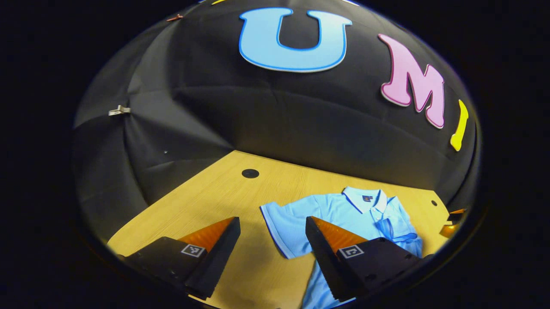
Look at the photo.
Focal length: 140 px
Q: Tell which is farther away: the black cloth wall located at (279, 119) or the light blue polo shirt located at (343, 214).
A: the black cloth wall
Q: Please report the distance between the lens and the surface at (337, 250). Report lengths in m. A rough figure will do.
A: 0.07 metres
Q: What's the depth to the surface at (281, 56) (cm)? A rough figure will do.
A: 26 centimetres
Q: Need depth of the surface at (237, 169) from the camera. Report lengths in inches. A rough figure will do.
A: 16 inches
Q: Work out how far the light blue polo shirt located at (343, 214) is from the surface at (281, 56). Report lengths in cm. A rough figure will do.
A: 48 centimetres
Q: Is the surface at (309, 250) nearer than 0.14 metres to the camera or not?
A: no
